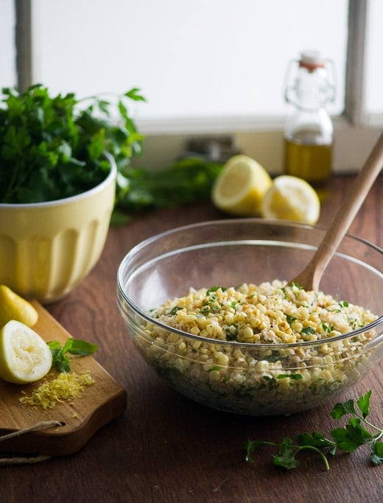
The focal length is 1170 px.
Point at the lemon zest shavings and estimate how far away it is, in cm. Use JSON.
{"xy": [59, 389], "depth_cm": 104.4}
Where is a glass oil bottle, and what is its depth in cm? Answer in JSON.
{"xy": [310, 121], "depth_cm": 140.5}
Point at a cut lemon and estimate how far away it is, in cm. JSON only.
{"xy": [241, 186], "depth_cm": 138.1}
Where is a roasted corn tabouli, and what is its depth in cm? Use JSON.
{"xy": [251, 361], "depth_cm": 98.6}
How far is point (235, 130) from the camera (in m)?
1.497
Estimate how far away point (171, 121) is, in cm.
149.9
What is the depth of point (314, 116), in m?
1.401
